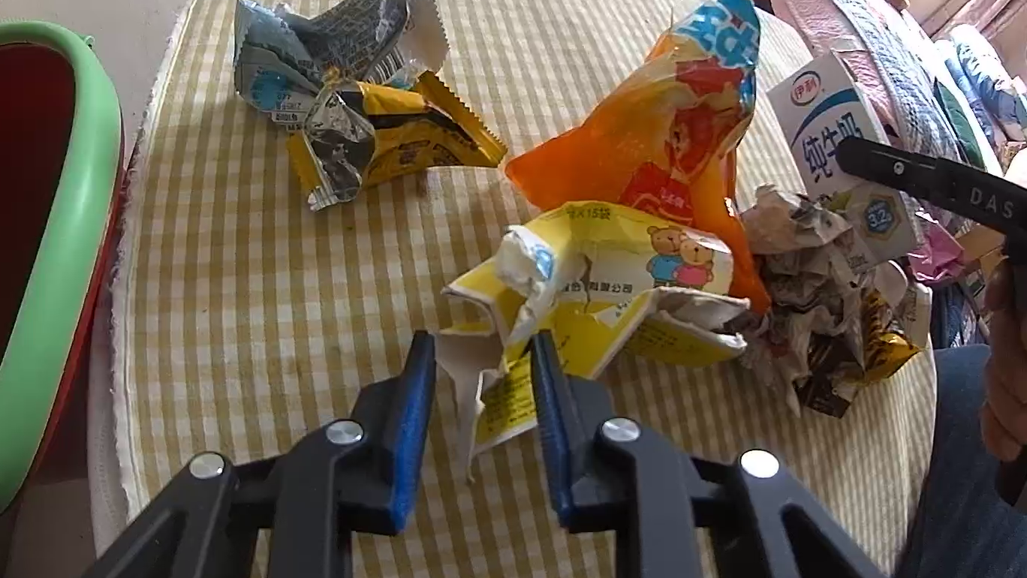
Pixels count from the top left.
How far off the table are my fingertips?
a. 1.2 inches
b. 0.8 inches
a

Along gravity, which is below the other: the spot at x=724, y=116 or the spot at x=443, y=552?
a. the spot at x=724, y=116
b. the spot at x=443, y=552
b

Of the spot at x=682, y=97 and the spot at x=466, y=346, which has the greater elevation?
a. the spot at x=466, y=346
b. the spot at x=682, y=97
b

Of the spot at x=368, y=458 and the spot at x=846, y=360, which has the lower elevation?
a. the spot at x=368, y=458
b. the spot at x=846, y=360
b

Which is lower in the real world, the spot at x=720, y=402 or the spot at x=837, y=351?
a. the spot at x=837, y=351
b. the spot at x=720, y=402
b

